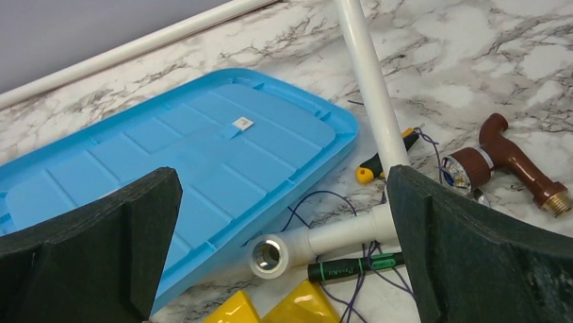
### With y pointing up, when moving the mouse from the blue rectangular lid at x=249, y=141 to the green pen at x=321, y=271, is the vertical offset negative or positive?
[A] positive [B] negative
B

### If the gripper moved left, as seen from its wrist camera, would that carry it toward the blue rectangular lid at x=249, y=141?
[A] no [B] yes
B

